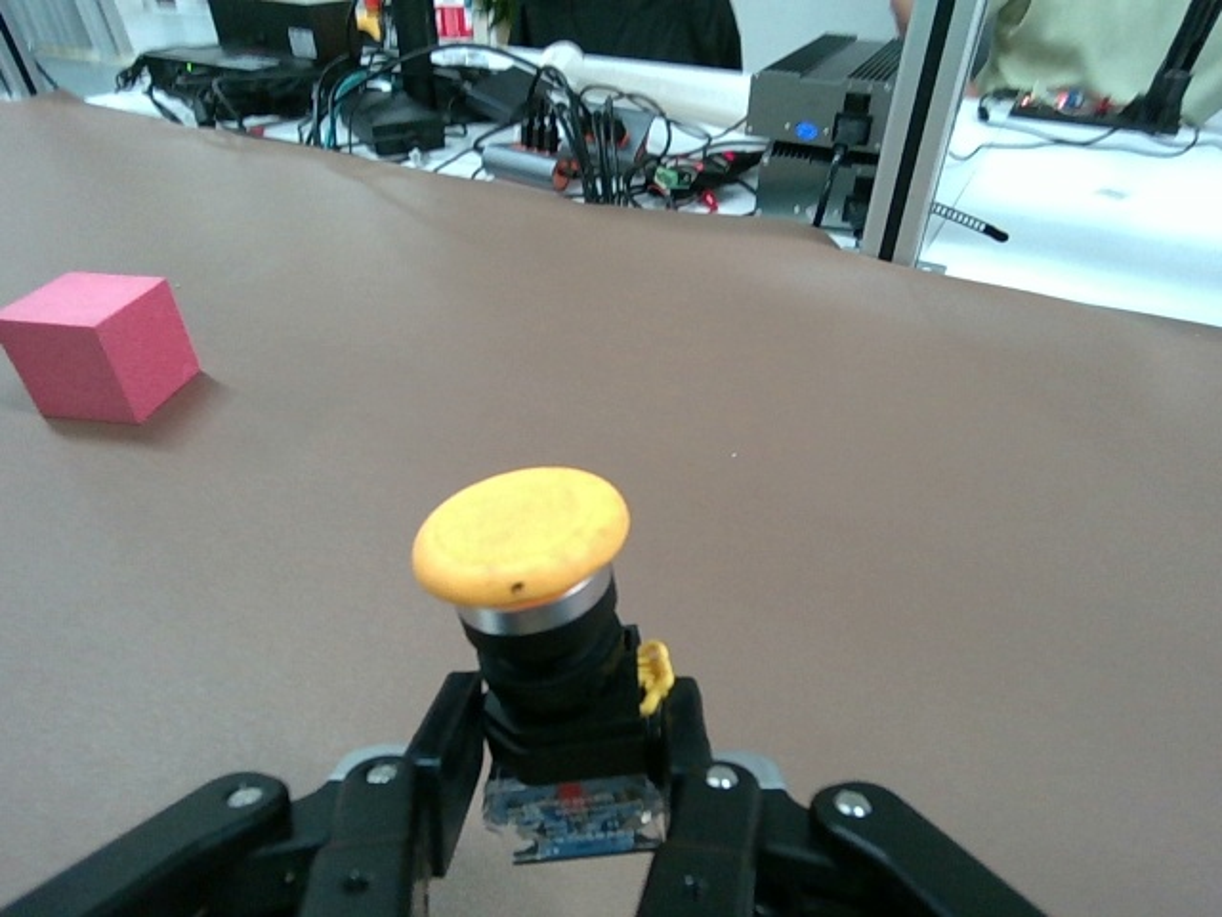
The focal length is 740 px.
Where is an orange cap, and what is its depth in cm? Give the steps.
Location: (520, 537)
Edges: (414, 567), (628, 513)
Size in the image = √((628 − 414)² + (567 − 513)²) = 221 px
Real size ≈ 3.8 cm
Distance from the camera = focal length × real size / size in the image = 740 × 3.8 / 221 = 12.7 cm
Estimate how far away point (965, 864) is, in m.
0.096
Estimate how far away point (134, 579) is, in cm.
30.9
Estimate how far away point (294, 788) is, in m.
0.238
